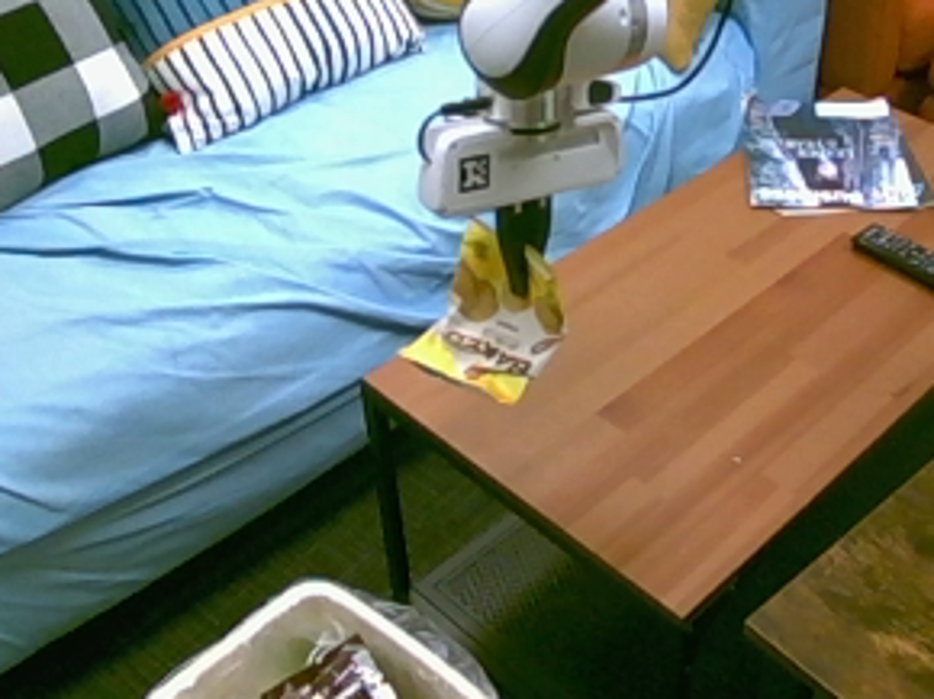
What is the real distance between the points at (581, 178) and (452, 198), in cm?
13.6
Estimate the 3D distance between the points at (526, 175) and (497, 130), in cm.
5.5
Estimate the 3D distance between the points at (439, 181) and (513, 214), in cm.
9.2
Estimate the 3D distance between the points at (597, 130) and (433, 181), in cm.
17.0
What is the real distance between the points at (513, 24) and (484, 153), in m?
0.188
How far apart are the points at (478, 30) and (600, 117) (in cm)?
22.4
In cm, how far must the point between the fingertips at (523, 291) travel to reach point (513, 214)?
8.7
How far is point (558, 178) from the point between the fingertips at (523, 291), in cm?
11.5
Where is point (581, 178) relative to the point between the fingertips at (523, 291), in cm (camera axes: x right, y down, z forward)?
5.4, -10.3, -2.2
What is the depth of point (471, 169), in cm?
108.2
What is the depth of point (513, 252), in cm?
115.3
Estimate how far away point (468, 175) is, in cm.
108.1
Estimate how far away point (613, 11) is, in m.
0.973
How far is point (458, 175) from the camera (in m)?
1.075
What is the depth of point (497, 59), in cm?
93.7
